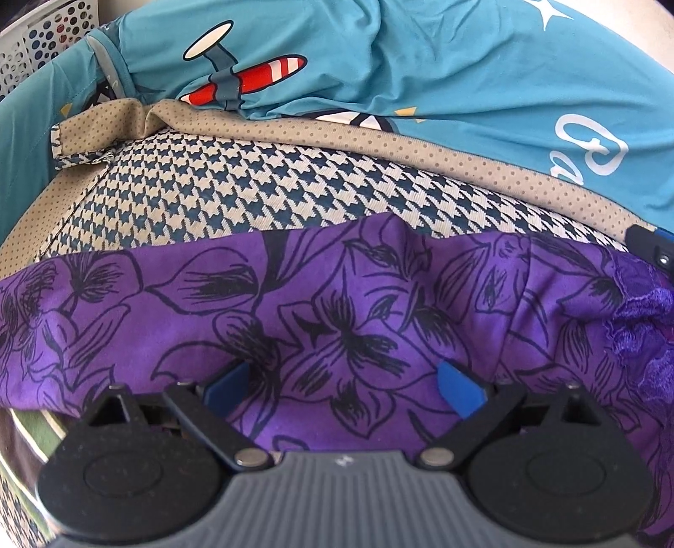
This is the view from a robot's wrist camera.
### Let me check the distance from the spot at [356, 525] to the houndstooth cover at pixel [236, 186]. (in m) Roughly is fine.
About 0.24 m.

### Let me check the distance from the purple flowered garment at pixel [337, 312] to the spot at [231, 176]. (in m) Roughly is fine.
About 0.16 m.

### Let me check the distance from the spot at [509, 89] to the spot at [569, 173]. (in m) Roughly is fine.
About 0.09 m.

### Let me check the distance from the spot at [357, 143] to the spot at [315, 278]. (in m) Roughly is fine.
About 0.14 m.

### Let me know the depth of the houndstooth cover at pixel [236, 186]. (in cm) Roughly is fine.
The camera is 23 cm from the houndstooth cover at pixel [236, 186].

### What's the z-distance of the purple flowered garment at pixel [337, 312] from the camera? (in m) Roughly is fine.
The depth is 0.17 m.

